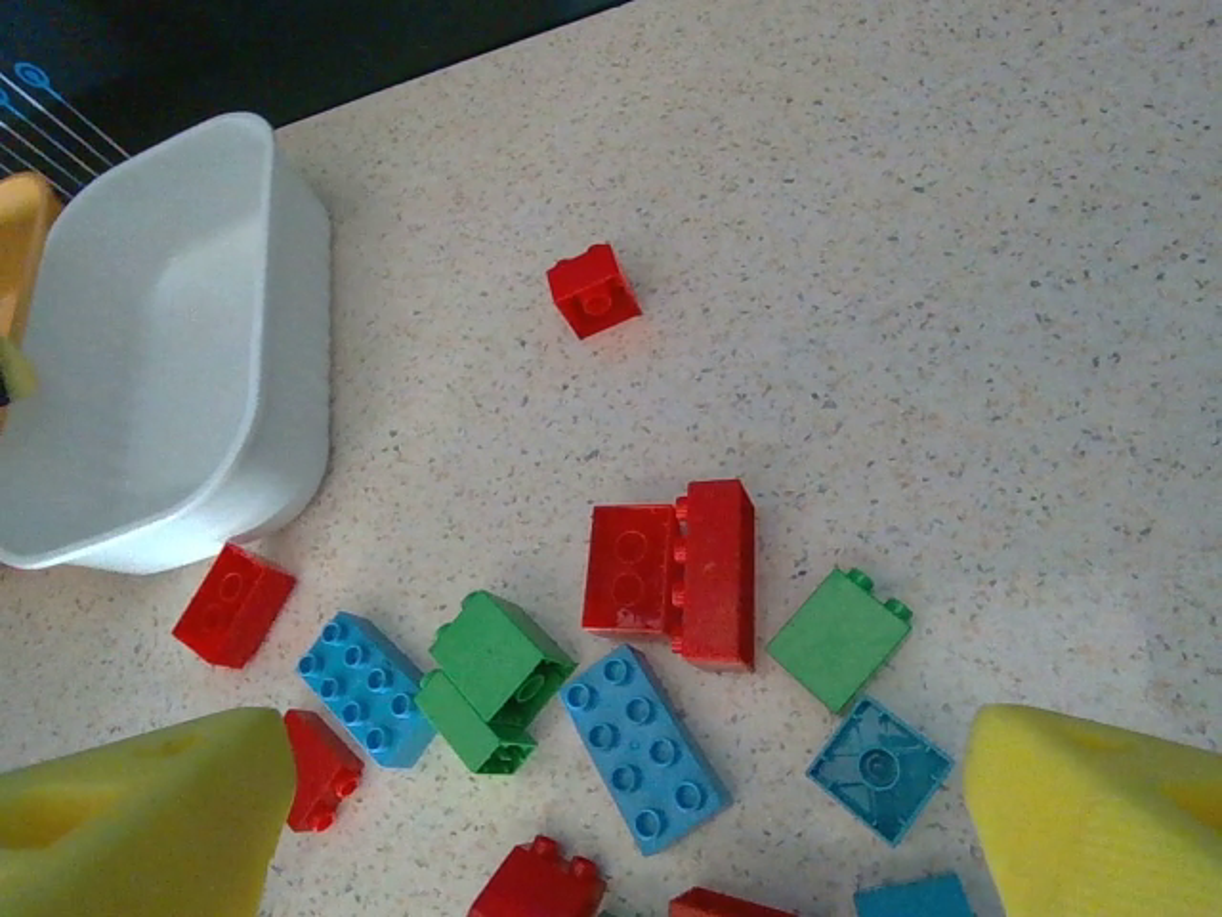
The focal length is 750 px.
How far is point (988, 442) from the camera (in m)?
0.273
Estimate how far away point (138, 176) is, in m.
0.427
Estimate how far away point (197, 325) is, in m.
0.444
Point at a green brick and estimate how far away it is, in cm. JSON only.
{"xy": [842, 635], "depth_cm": 25.0}
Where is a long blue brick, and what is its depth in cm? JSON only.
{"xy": [358, 673], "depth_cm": 30.3}
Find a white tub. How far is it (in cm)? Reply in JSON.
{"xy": [167, 440], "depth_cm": 41.7}
